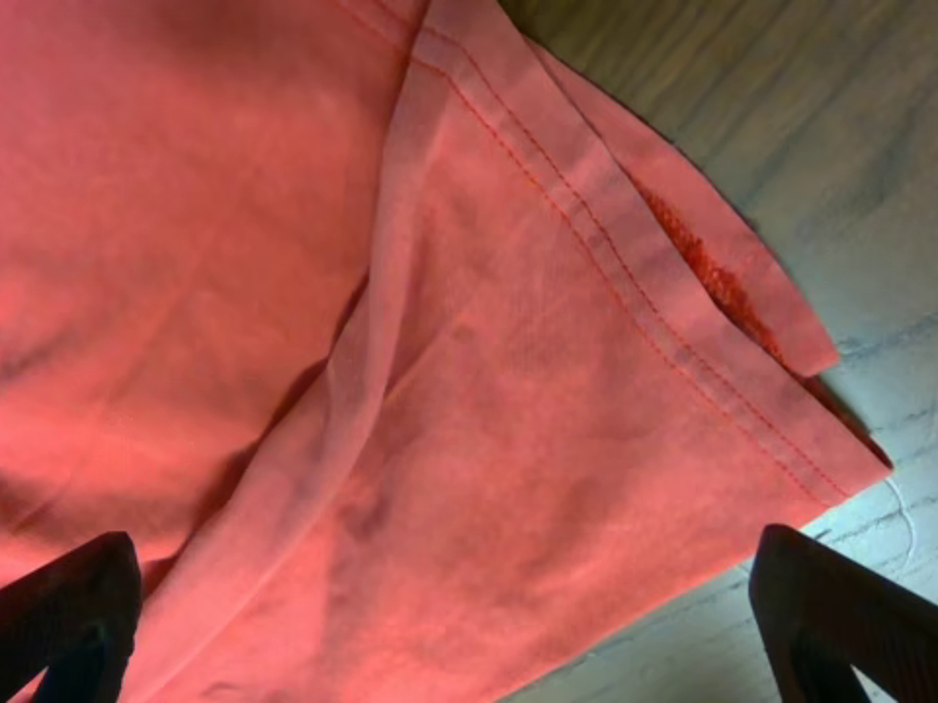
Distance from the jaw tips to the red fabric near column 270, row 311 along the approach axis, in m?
Roughly 0.105 m ahead of the tips.
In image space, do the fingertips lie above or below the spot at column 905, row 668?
In the image, the fingertips are above the spot at column 905, row 668.
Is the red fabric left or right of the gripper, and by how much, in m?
Best guess: 0.051 m left.
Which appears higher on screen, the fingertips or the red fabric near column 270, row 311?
The red fabric near column 270, row 311 is higher in the picture.
